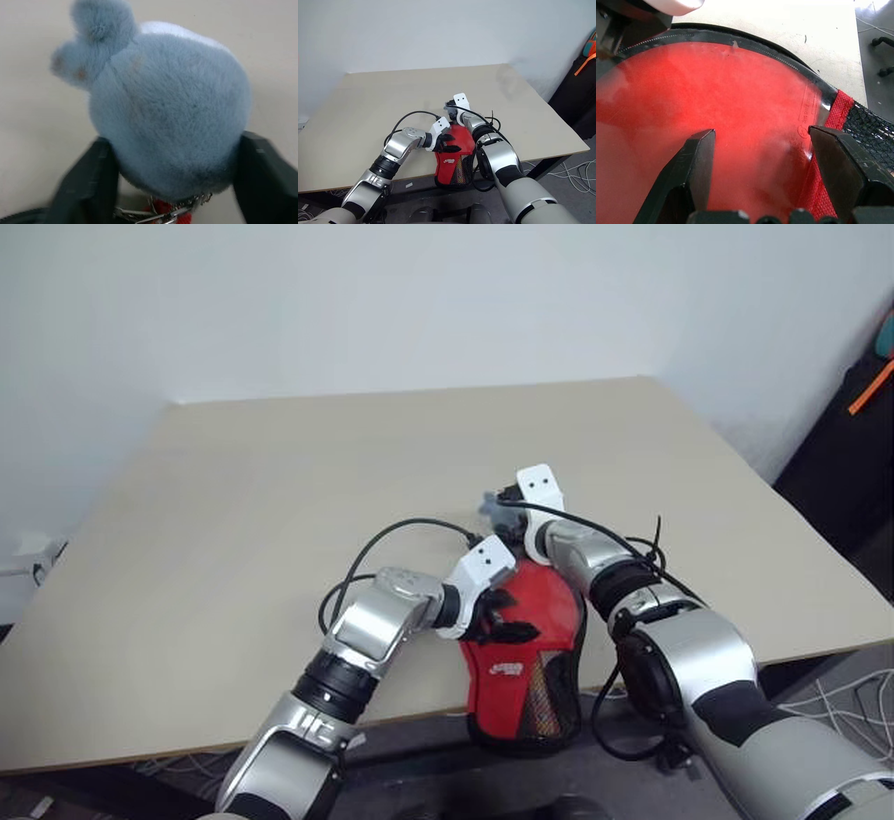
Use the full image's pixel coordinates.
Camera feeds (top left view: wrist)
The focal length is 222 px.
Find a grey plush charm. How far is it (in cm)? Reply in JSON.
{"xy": [160, 107], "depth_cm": 7.2}
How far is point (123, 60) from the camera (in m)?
0.08
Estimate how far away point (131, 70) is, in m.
0.08
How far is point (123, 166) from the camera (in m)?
0.08
